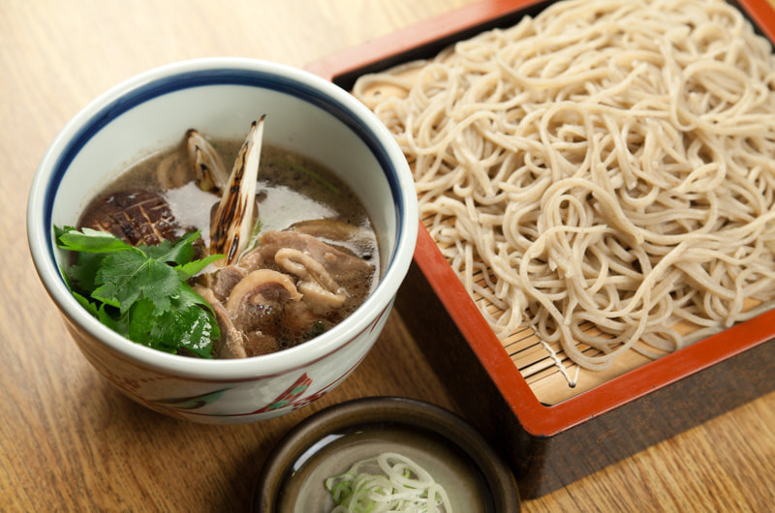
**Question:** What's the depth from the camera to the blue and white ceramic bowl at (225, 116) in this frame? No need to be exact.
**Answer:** About 17 inches.

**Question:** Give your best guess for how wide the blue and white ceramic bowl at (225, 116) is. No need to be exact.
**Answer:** About 5 inches.

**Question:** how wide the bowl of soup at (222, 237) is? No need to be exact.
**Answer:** About 5 inches.

